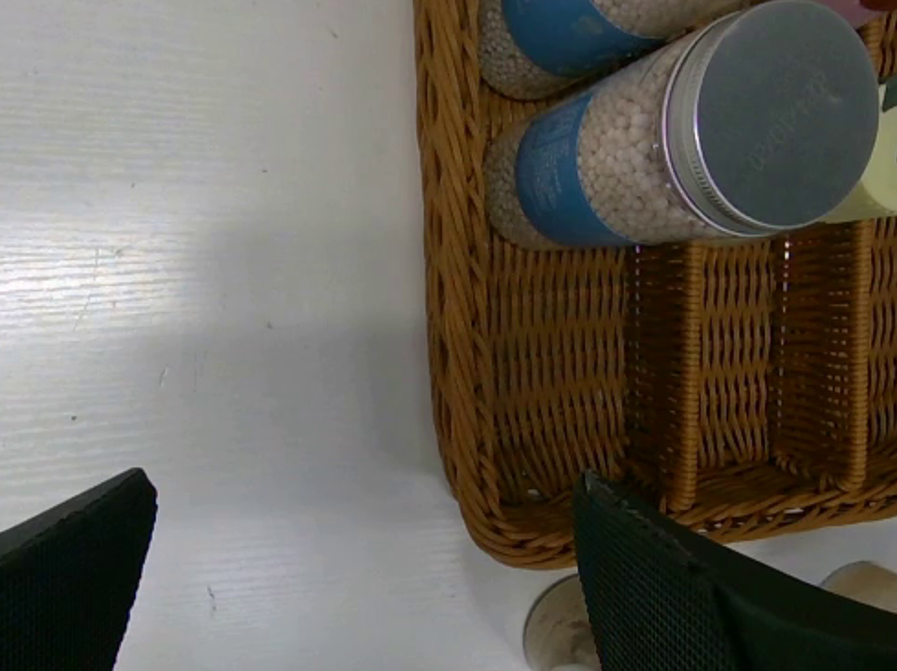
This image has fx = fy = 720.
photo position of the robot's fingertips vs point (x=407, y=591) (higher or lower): higher
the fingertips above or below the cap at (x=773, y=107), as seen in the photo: below
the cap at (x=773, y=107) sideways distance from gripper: right by 4 in
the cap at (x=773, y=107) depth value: 7 in
